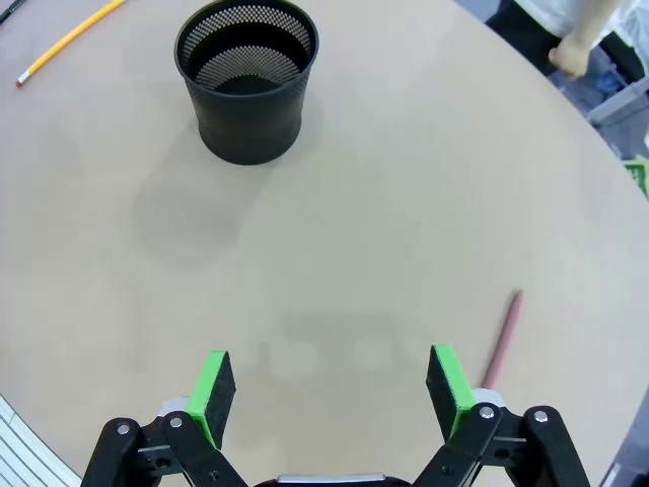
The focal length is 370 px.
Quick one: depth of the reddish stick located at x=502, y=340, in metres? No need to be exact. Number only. 0.28
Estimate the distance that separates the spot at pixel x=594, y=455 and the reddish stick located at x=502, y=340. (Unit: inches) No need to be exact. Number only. 8
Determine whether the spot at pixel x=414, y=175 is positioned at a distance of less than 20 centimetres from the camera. no
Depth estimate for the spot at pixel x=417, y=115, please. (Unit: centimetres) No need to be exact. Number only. 30
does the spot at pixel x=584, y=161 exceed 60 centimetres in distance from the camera no
